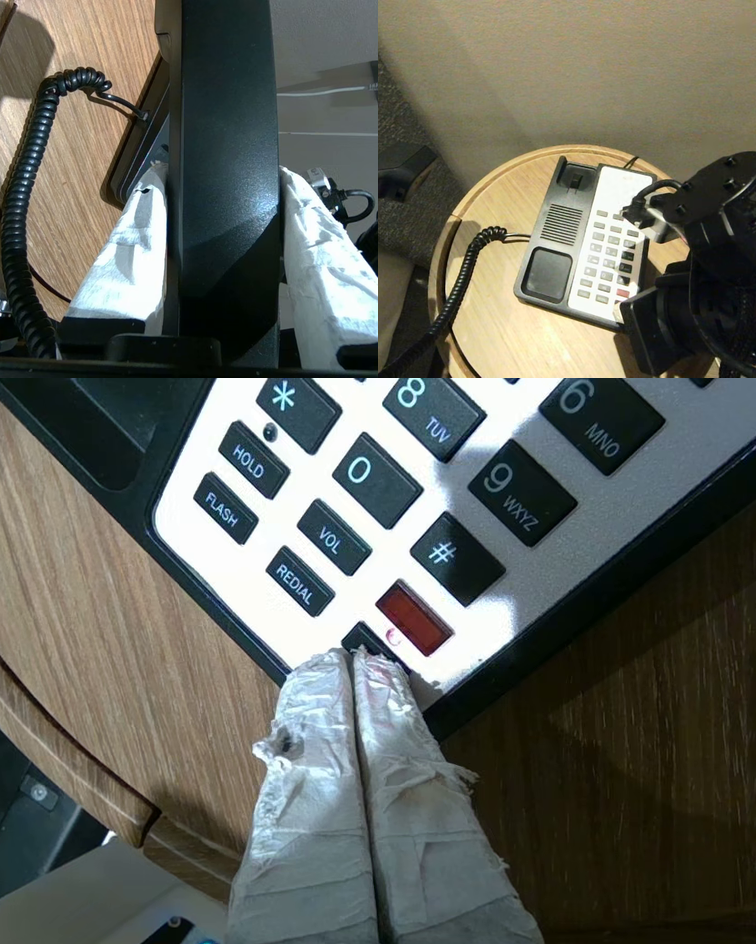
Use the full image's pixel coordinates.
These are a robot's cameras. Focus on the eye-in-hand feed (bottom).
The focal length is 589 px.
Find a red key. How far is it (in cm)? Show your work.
Position in the image: (413, 619)
Edges: (387, 591), (440, 645)
Size in the image = √((440 - 387)² + (645 - 591)²) = 76 px
True size ≈ 1.5 cm
Distance = focal length × true size / size in the image = 589 × 1.5 / 76 = 11.6 cm
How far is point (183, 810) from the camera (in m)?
0.20
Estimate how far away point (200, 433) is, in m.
0.12
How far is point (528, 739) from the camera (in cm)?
14.7
